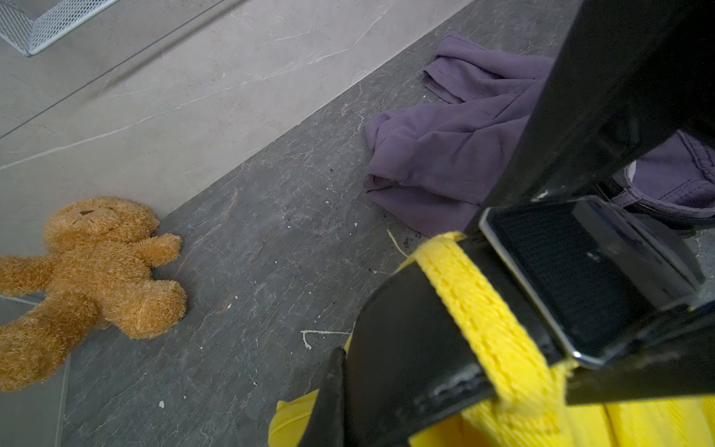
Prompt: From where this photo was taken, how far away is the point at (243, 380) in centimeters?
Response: 33.2

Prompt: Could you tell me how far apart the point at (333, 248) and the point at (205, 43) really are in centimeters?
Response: 37.9

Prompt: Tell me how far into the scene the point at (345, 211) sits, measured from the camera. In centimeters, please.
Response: 41.4

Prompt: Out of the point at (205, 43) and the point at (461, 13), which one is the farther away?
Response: point at (461, 13)

